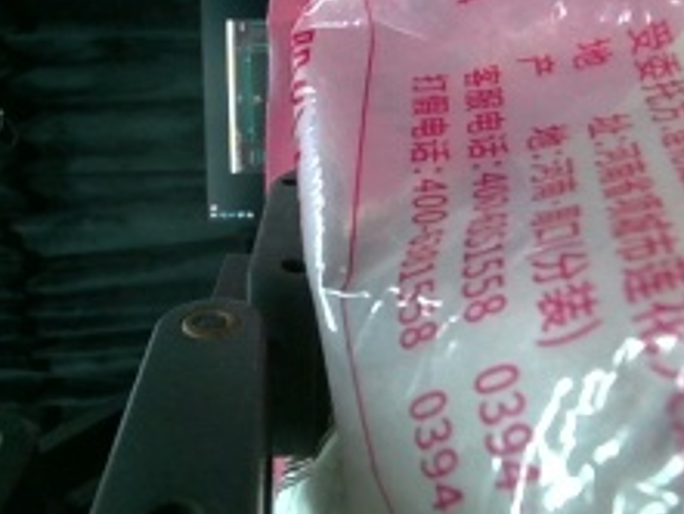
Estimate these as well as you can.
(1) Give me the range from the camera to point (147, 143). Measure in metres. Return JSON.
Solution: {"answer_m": 2.98}
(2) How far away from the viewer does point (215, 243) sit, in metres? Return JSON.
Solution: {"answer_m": 3.02}
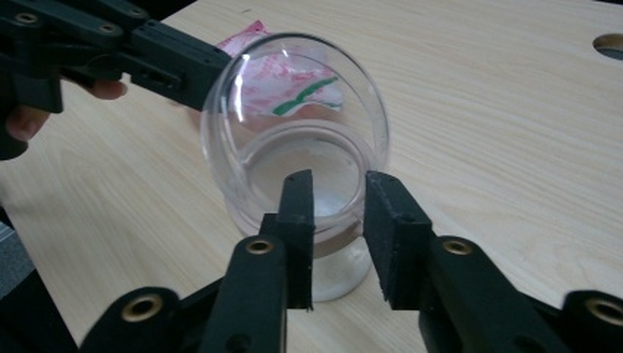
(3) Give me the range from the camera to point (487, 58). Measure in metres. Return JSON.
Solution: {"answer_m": 0.34}
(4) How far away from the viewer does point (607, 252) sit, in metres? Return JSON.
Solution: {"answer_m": 0.21}
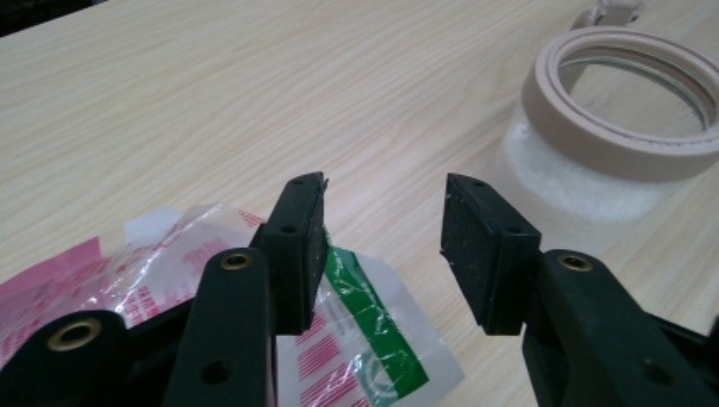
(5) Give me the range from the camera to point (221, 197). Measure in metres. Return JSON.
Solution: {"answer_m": 0.23}
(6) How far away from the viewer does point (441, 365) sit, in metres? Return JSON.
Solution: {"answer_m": 0.12}
